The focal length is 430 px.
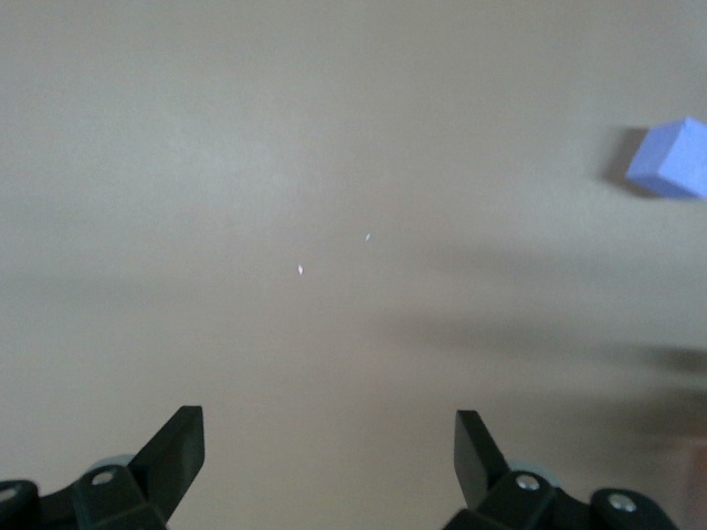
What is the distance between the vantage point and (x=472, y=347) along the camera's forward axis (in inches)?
20.75

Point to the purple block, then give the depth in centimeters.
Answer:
(672, 158), 43.5 centimeters

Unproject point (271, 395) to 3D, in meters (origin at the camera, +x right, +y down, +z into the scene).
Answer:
(-0.108, 0.159, 0.540)

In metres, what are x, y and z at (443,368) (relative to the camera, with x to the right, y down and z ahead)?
(0.107, 0.122, 0.532)

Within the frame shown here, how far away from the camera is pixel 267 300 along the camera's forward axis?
52.2 cm

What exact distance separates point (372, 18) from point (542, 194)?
0.916 ft

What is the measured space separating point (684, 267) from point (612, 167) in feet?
0.498

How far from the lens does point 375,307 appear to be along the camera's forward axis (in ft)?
1.711

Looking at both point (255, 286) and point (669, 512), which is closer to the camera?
point (255, 286)

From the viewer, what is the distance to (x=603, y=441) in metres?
0.542

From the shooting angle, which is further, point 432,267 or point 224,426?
point 224,426

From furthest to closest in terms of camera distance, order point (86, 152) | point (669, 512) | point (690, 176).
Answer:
point (669, 512) > point (86, 152) > point (690, 176)

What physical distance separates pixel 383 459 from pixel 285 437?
130 millimetres

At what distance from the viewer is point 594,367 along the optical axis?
0.529 m

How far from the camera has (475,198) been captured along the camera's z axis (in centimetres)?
50.1

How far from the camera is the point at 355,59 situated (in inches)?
18.93

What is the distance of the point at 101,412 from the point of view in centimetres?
54.7

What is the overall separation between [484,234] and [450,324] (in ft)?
0.379
